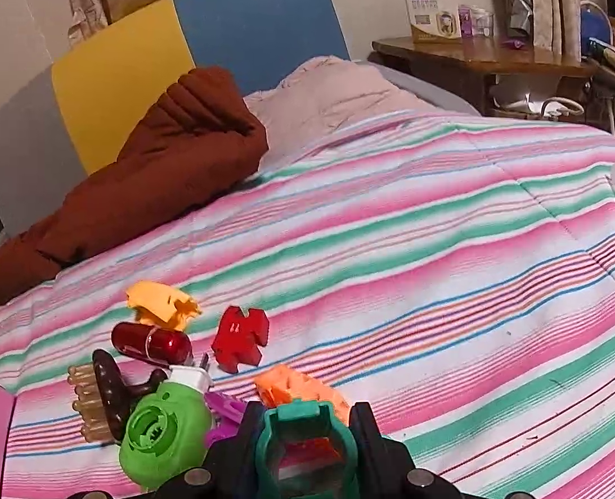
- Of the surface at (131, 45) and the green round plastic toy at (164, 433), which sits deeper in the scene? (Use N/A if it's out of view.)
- The surface at (131, 45).
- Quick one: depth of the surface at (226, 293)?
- 26.5 centimetres.
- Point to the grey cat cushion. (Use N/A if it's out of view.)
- N/A
